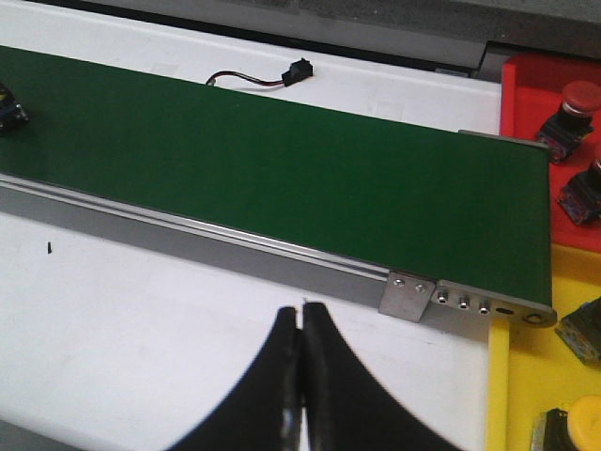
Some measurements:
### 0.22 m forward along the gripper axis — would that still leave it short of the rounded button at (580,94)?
yep

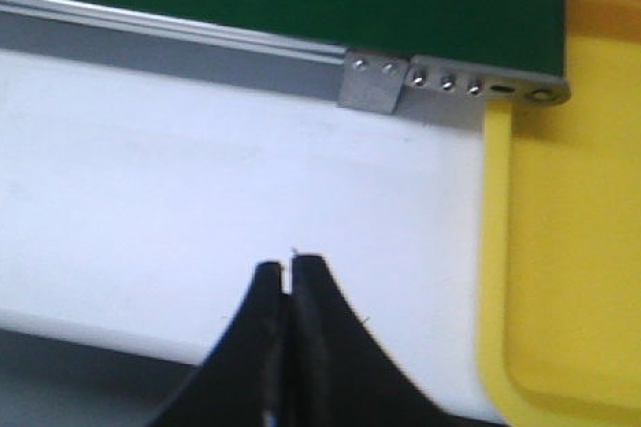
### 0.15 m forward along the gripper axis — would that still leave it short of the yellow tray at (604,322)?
yep

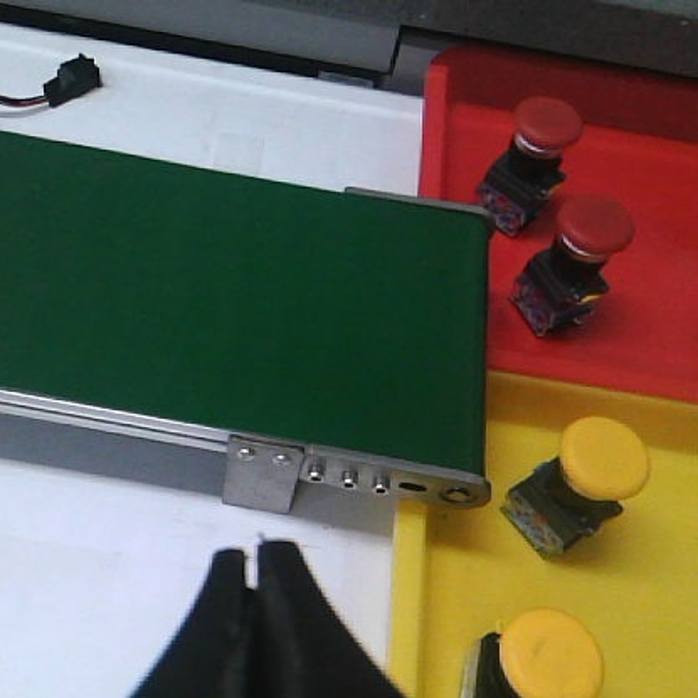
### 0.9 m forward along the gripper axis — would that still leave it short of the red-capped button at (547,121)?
nope

